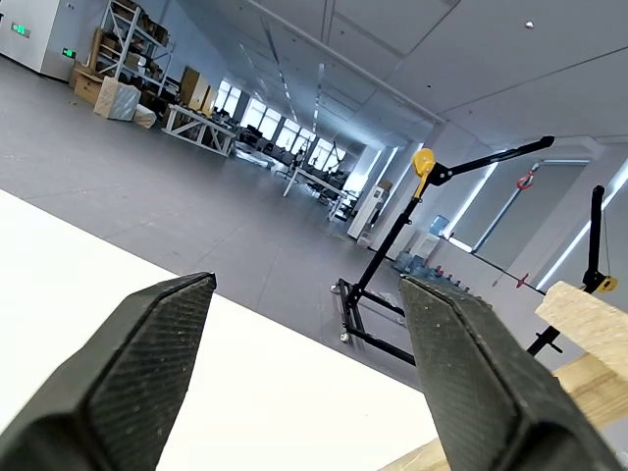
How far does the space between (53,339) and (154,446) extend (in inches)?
10.44

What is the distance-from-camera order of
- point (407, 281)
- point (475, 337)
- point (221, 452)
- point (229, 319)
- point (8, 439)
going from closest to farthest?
point (8, 439) < point (475, 337) < point (407, 281) < point (221, 452) < point (229, 319)

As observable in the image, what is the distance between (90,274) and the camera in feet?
1.13

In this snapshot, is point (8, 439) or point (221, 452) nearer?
point (8, 439)

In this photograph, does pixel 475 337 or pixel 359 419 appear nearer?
pixel 475 337

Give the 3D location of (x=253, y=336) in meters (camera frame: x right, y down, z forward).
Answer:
(-0.079, 0.103, 0.389)

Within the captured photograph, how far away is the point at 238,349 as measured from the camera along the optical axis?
1.159 feet

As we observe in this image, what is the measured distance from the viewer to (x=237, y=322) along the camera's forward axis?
399 millimetres

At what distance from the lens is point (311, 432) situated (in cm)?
30.1

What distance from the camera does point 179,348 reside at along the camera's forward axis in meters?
0.08

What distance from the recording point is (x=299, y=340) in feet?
1.42

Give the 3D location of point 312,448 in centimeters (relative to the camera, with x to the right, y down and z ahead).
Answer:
(-0.1, 18.2, 28.4)

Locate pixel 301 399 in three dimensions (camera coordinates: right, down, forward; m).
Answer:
(-0.013, 0.159, 0.332)

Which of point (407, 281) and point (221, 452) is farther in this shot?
point (221, 452)

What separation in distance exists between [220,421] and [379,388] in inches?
9.70

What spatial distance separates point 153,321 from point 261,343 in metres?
0.33

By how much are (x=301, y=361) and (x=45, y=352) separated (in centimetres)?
25.9

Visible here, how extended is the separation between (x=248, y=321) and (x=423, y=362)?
0.35 m

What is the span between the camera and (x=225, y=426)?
26.0cm

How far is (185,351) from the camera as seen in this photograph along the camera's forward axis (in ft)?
0.27

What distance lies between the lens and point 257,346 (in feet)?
1.23

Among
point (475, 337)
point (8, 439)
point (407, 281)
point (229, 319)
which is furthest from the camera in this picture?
point (229, 319)
